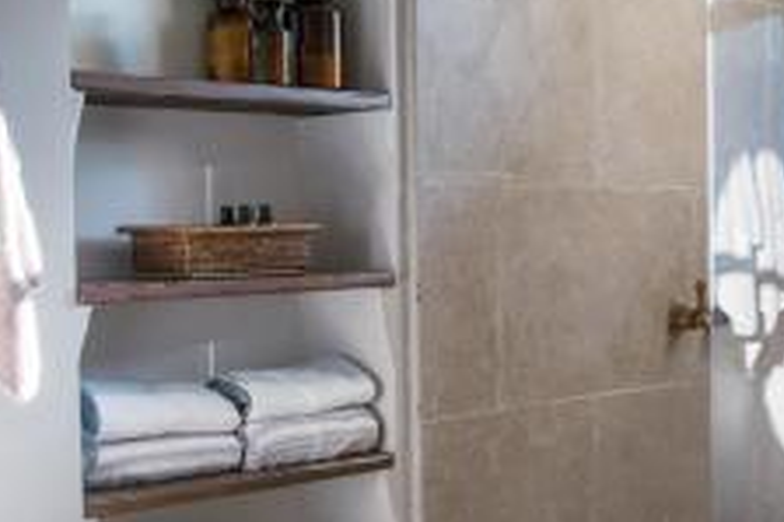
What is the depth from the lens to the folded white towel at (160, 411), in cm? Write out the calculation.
Edges: (82, 410), (238, 410)
Physical size across the view ≈ 24.2 cm
Size in pixels = 238 - 82 = 156 px
Focal length ≈ 1390 px
Depth = focal length · physical size / size in pixels = 1390 · 24.2 / 156 = 215.6 cm
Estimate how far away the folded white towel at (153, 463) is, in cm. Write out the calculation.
Edges: (83, 469), (242, 451)
Physical size across the view ≈ 24.9 cm
Size in pixels = √((242 - 83)² + (469 - 451)²) = 160 px
Depth = focal length · physical size / size in pixels = 1390 · 24.9 / 160 = 216.3 cm
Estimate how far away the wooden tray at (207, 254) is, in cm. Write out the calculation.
Edges: (128, 251), (315, 250)
Physical size across the view ≈ 29.4 cm
Size in pixels = √((315 - 128)² + (251 - 250)²) = 187 px
Depth = focal length · physical size / size in pixels = 1390 · 29.4 / 187 = 218.5 cm
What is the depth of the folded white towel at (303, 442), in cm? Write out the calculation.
Edges: (242, 448), (382, 428)
Physical size across the view ≈ 24.0 cm
Size in pixels = √((382 - 242)² + (448 - 428)²) = 141 px
Depth = focal length · physical size / size in pixels = 1390 · 24.0 / 141 = 236.6 cm
